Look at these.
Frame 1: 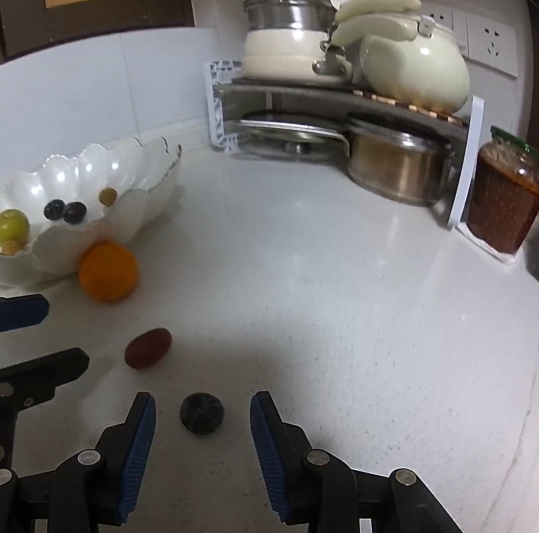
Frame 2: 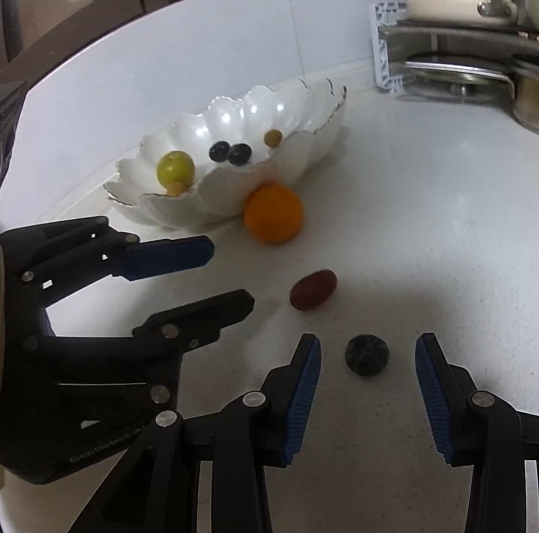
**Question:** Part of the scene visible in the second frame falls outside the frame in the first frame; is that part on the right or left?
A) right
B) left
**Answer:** B) left

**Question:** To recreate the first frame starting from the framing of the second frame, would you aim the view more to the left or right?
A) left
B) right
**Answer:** B) right

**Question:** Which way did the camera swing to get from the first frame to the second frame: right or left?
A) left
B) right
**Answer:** A) left

